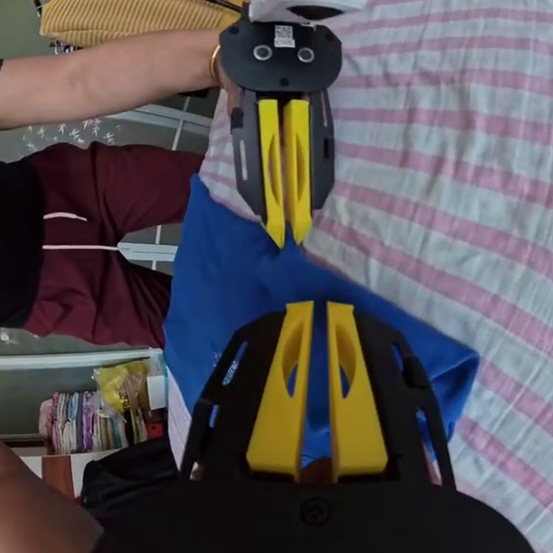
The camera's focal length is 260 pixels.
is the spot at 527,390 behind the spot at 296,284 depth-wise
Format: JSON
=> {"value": false}
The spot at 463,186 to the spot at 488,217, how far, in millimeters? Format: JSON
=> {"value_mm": 29}
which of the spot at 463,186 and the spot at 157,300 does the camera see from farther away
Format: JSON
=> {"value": "spot at 157,300"}
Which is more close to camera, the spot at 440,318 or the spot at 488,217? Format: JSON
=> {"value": "spot at 488,217"}
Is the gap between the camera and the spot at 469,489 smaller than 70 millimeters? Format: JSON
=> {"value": false}
